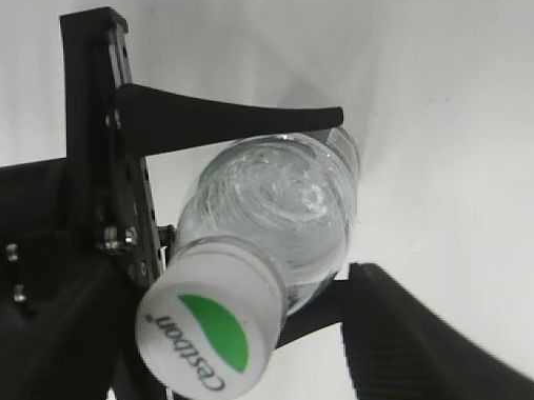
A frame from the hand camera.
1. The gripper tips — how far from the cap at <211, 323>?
0.5 in
